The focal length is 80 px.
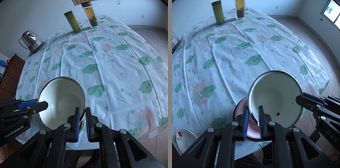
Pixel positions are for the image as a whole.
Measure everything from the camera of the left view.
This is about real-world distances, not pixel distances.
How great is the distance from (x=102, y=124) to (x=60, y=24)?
6.773 feet

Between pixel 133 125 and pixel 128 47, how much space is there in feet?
1.059

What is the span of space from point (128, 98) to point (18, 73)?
260.2 cm

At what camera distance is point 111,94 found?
0.243 m

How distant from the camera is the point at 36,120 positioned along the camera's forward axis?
0.956 ft

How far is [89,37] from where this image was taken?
42.1 centimetres

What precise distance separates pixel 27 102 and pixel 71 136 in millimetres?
121

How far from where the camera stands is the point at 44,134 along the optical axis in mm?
58

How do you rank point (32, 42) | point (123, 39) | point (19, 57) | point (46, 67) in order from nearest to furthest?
point (123, 39) → point (46, 67) → point (32, 42) → point (19, 57)

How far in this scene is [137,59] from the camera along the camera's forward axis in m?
0.262

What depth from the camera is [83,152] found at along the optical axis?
0.751m

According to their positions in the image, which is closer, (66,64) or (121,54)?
(121,54)

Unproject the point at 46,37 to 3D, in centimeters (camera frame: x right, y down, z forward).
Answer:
(-94.4, -122.2, 160.8)

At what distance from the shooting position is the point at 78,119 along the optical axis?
0.290ft

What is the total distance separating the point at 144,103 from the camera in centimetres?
19.1

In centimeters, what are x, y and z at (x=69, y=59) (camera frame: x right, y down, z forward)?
(-7.3, -12.2, 38.2)

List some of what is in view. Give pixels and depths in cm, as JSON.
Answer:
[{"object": "bowl", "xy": [61, 98], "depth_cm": 18.0}]

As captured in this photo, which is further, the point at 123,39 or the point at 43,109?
the point at 123,39
